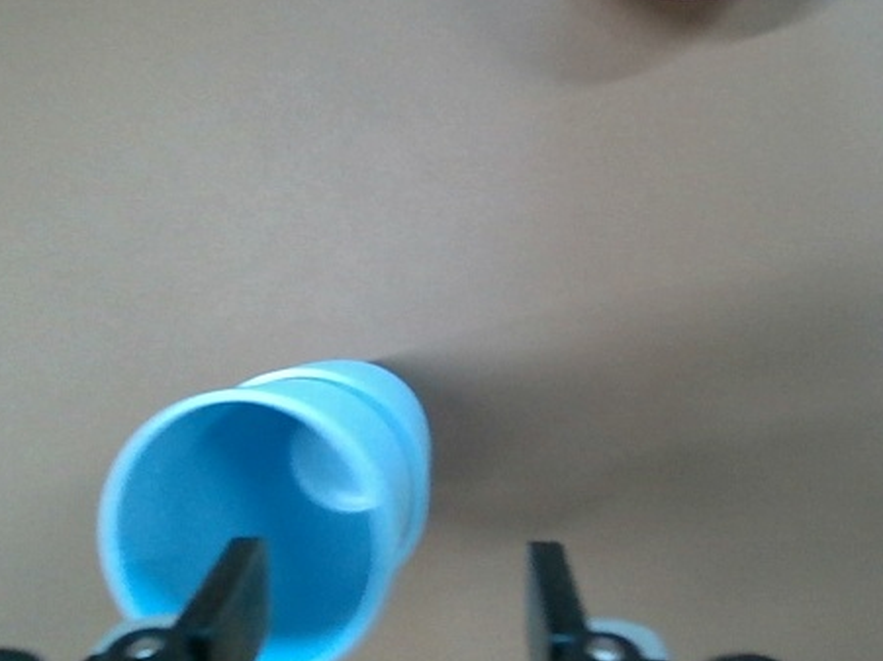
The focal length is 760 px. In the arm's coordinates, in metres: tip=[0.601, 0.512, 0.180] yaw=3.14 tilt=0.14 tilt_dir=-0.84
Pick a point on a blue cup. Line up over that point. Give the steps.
Blue cup: pixel (304, 458)
Where the gripper would land: (463, 431)
Gap right in the image ≈ -0.059 m
Gap up in the image ≈ -0.002 m
Image right, in the arm's axes = (cos(yaw), sin(yaw)) = (cos(3.14), sin(3.14)) = (-1.000, 0.002)
Image up, in the arm's axes = (-sin(yaw), cos(yaw)) = (-0.002, -1.000)
Move = gap right · image right + gap up · image up = -0.059 · (-1.000, 0.002) + (-0.002) · (-0.002, -1.000) = (0.059, 0.002) m
Target = tip + move = (0.601, 0.512) + (0.059, 0.002) = (0.660, 0.514) m
Length of the move = √(0.059² + 0.002²) = 0.059 m
Already lined up (within 0.02 m)? 0.059 ≥ 0.02, so no
